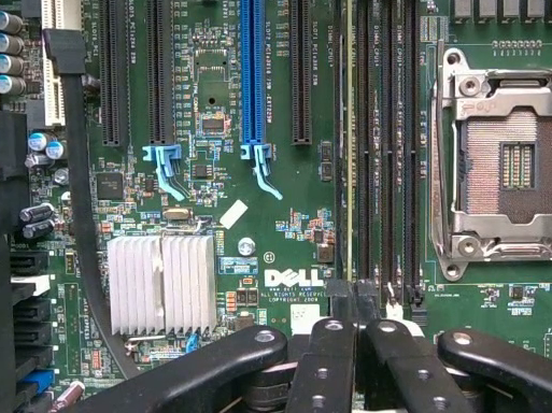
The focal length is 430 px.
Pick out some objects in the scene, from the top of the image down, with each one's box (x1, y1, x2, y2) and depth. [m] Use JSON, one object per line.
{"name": "black cable", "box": [43, 29, 140, 379], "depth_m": 0.169}
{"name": "silver heat sink", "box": [108, 236, 216, 334], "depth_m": 0.184}

